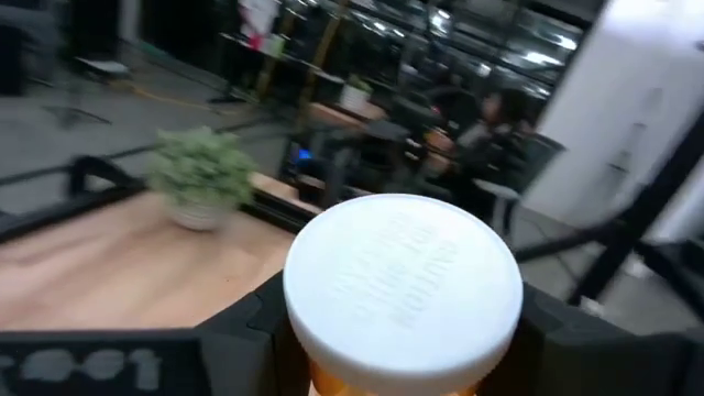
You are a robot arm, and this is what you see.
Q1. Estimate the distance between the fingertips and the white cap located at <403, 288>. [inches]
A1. 1.7in

